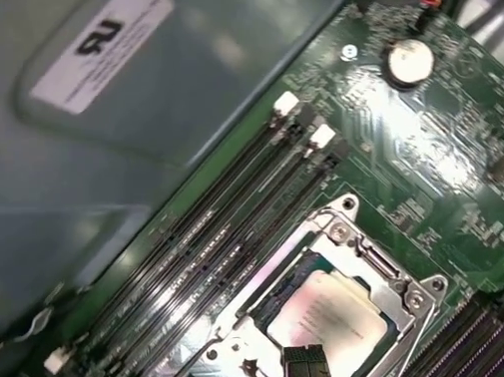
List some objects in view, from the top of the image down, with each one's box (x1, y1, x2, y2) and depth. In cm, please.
- black memory slot: [90, 119, 285, 336], 18.1 cm
- black memory slot: [91, 125, 303, 360], 18.0 cm

